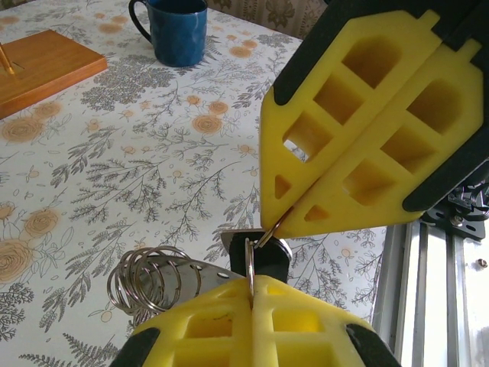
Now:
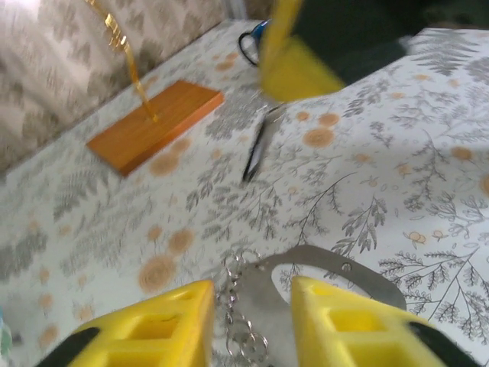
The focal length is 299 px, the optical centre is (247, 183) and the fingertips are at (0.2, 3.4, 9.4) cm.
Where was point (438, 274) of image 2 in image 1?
[300, 254]
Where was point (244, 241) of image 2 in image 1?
[122, 223]
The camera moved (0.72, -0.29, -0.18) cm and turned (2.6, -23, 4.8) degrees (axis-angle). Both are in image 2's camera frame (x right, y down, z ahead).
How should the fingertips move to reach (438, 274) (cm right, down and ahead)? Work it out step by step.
Same point in image 1: (300, 254)
Lens distortion: small, but the parallax is too slight for a reliable depth
Depth by eye ≈ 25.0 cm
Right of the camera ≈ 16.3 cm
Down from the camera ≈ 7.6 cm
Offset = (right, down, depth) − fingertips = (16.3, 7.6, 25.0) − (0.2, 3.4, 9.4) = (16.1, 4.2, 15.6) cm
Between the fingers? no
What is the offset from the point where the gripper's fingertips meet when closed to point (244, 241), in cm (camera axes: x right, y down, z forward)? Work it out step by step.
Same point in image 1: (122, 223)
Lens distortion: small
With the camera's turn undone = (122, 223) rotated by (-2.6, 23, -4.8) degrees = (252, 238)
Parallax in x = 252 − 244 = 8 px, too small to triangulate
Depth by eye ≈ 31.4 cm
Right of the camera = (x − centre x) × depth ÷ focal length = (244 − 247) × 31.4 ÷ 299 = -0.3 cm
Down from the camera = (y − centre y) × depth ÷ focal length = (241 − 183) × 31.4 ÷ 299 = 6.1 cm
Offset = (right, down, depth) − fingertips = (-0.3, 6.1, 31.4) − (0.2, 3.4, 9.4) = (-0.5, 2.7, 22.0) cm
Between the fingers? no
